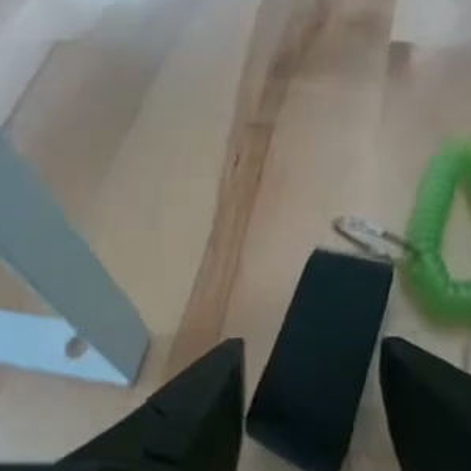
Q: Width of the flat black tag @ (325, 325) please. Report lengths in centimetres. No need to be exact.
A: 2cm
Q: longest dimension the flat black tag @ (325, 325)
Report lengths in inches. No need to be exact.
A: 2in
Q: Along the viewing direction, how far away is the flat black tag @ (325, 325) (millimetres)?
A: 113mm
